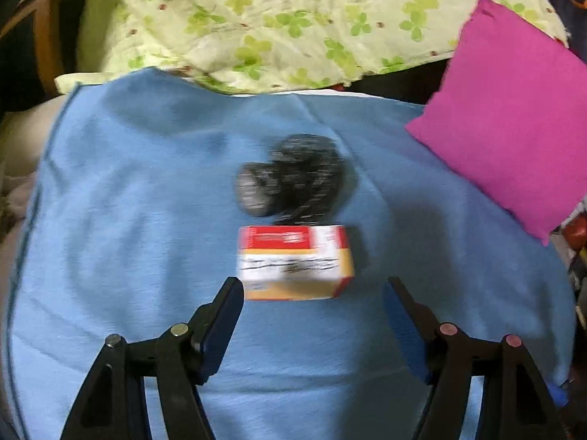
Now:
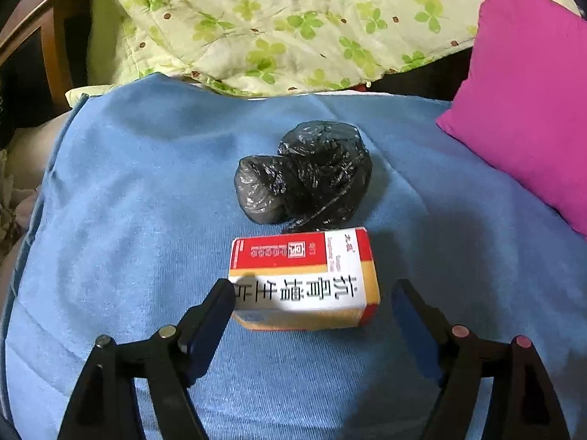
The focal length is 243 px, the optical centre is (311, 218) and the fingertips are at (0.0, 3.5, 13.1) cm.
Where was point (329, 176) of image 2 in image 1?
[310, 181]
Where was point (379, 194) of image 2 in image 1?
[349, 194]
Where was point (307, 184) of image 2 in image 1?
[293, 186]
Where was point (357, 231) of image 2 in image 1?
[337, 227]
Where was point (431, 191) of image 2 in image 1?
[394, 192]
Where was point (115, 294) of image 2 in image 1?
[127, 276]
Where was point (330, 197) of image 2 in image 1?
[310, 197]
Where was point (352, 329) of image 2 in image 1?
[330, 298]
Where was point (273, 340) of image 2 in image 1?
[268, 307]
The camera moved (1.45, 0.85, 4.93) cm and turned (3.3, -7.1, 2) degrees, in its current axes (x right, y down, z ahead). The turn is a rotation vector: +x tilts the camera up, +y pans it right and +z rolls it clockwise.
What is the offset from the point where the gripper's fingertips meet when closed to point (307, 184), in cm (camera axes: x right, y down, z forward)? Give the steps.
Same point in image 1: (293, 186)
Lens distortion: small
Corrected for the turn = (293, 186) rotated by (-3.3, 7.1, -2) degrees = (322, 200)
Shift in y = 200 − 184 = 16 px
Pixels from centre = 200 − 218 = -18 px
Depth = (focal length × move down − pixels from centre × move ahead) ÷ shift = (243 × 0.85 − (-18) × 4.93) ÷ 16 = (206.55 − (-88.74)) ÷ 16 = 295.29 ÷ 16 = 18.5 cm
Right of the camera = (x − centre x) × depth ÷ focal length = (307 − 311) × 18.5 ÷ 243 = -0.3 cm
Down from the camera = (y − centre y) × depth ÷ focal length = (184 − 218) × 18.5 ÷ 243 = -2.6 cm
Offset = (right, down, depth) − fingertips = (-0.3, -2.6, 18.5) − (0.0, 3.5, 13.1) = (-0.3, -6.1, 5.4) cm
Between the fingers? no
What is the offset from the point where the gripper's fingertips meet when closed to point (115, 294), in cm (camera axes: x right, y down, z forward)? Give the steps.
Same point in image 1: (127, 276)
Lens distortion: too large to triangulate
Estimated depth ≈ 14.4 cm
Right of the camera ≈ -16.2 cm
Down from the camera ≈ 6.3 cm
Offset = (right, down, depth) − fingertips = (-16.2, 6.3, 14.4) − (0.0, 3.5, 13.1) = (-16.2, 2.8, 1.3) cm
Between the fingers? no
